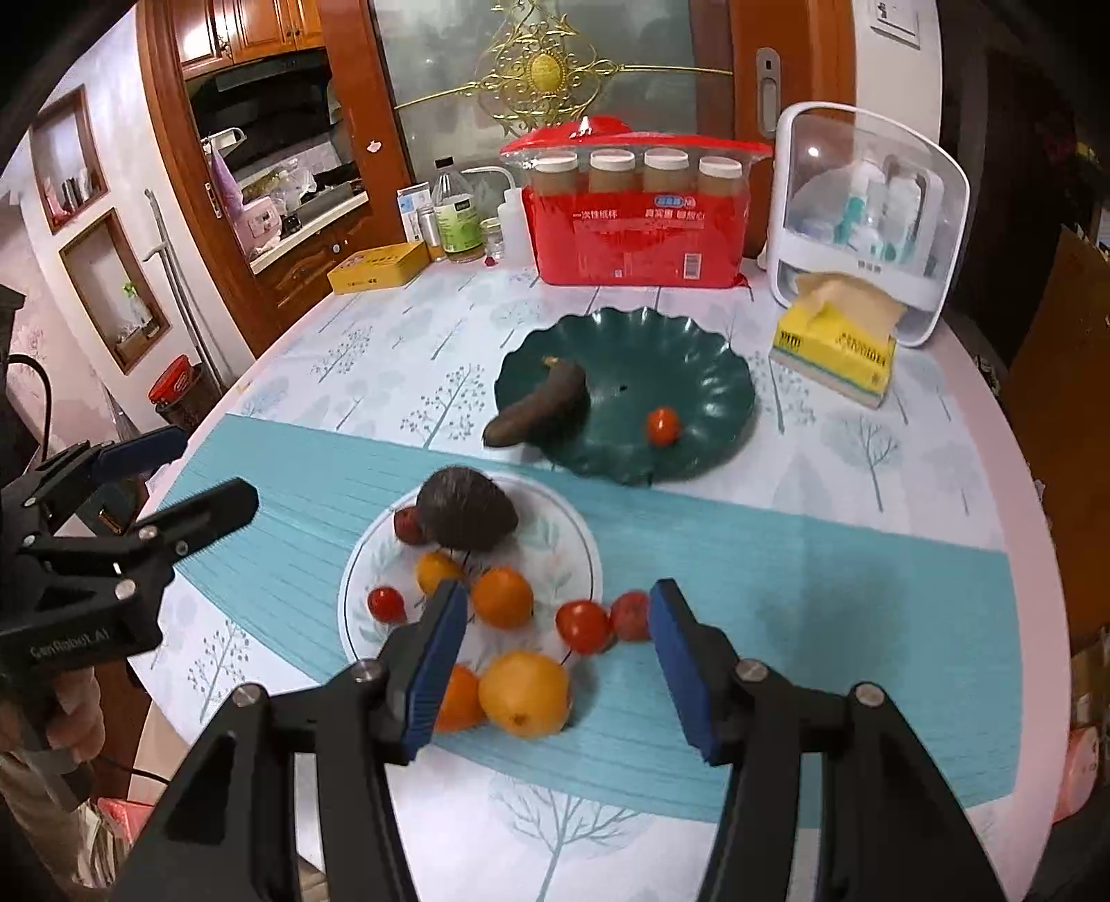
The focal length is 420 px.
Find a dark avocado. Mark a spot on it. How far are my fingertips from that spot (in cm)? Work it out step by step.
Where the fingertips would meet: at (560, 594), depth ≈ 12.9 cm
Dark avocado: at (469, 508), depth ≈ 28.0 cm
Forward = object depth - fingertip depth = 28.0 - 12.9 = 15.1 cm
Right of the fingertips ≈ -6.0 cm
Down from the fingertips ≈ -1.5 cm
Distance = sqrt(forward^2 + right^2 + down^2) = sqrt(15.1^2 + (-6.0)^2 + (-1.5)^2) = 16.3 cm
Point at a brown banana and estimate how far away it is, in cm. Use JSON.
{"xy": [538, 404], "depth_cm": 33.2}
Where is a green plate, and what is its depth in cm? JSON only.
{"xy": [701, 361], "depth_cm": 40.1}
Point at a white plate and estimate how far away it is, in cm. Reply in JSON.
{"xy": [580, 528], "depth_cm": 31.4}
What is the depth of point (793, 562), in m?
0.272
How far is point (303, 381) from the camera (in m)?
0.504
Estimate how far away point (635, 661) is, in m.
0.248
